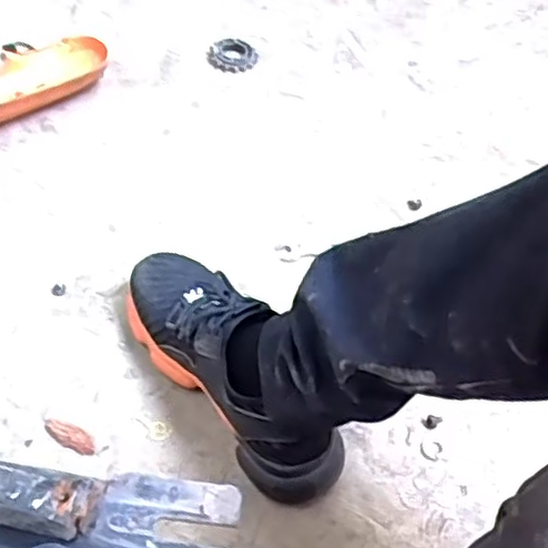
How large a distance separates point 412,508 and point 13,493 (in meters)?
0.377

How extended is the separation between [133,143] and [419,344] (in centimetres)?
55.9

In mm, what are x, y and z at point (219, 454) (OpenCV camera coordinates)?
(-48, 159, 629)

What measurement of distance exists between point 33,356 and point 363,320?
367 mm

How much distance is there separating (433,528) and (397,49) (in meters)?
0.690

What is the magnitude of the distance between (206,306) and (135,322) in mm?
102

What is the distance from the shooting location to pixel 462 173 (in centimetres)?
89.0

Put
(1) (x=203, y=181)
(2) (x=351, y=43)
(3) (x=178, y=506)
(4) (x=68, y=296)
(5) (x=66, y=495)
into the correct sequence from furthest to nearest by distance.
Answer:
(2) (x=351, y=43), (1) (x=203, y=181), (4) (x=68, y=296), (3) (x=178, y=506), (5) (x=66, y=495)

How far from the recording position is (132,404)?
65.9 centimetres

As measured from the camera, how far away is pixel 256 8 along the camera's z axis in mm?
1081

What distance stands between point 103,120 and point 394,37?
0.446m

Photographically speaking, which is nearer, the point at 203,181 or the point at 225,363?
the point at 225,363

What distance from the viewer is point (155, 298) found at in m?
0.658

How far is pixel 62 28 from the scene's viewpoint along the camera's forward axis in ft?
3.276

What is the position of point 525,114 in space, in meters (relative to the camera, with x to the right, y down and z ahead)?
(0.334, -0.212, 0.950)

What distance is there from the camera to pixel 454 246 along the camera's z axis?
39.6 cm

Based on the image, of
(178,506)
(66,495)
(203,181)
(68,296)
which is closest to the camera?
(66,495)

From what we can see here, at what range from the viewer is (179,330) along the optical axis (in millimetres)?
615

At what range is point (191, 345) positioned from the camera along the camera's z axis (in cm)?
60.4

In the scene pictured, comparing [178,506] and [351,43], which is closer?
[178,506]

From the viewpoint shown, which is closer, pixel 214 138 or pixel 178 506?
pixel 178 506

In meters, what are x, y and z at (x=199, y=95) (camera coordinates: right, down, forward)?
(-0.098, -0.233, 0.937)

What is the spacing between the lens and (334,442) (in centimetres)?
59.9
